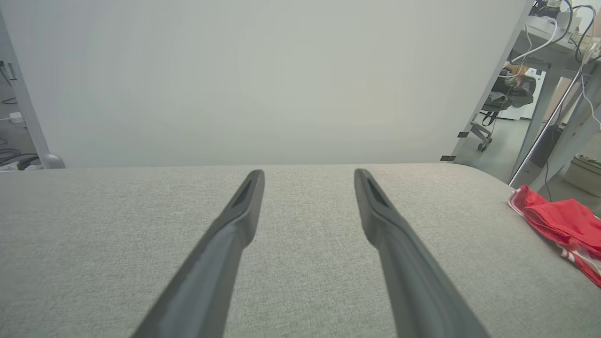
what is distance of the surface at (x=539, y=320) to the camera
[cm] Approx. 22.1 centimetres.
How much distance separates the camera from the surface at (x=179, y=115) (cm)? Approx. 55.5 centimetres.
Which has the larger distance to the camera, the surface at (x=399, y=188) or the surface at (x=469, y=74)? The surface at (x=469, y=74).
